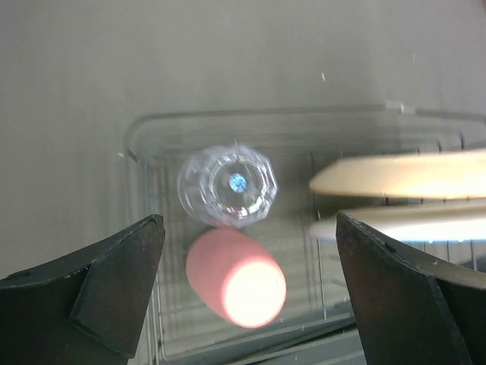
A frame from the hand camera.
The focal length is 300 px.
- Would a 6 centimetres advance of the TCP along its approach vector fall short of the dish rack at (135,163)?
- yes
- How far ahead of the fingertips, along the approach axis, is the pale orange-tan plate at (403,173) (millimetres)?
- 69 millimetres
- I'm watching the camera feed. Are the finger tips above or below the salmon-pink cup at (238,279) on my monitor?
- above
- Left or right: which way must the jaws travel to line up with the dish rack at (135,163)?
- left
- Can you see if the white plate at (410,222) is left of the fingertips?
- no
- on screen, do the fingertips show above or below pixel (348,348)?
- above
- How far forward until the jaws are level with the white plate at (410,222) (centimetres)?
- 3.6 centimetres
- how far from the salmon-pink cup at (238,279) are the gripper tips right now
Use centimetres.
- 6.3 centimetres
